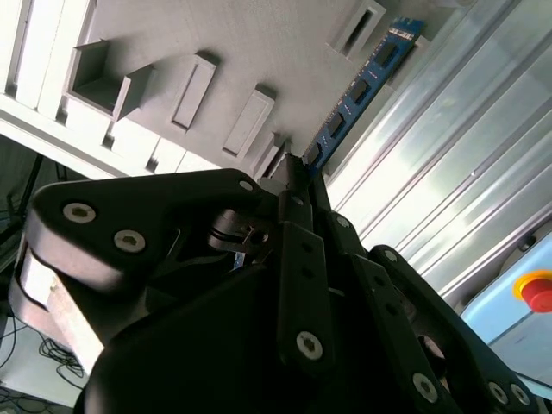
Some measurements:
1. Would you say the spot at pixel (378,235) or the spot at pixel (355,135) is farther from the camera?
spot at pixel (378,235)
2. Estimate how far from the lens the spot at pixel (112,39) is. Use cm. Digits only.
23.8
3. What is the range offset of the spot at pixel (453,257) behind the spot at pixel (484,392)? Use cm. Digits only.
25.5
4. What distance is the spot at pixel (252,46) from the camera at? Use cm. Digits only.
23.6
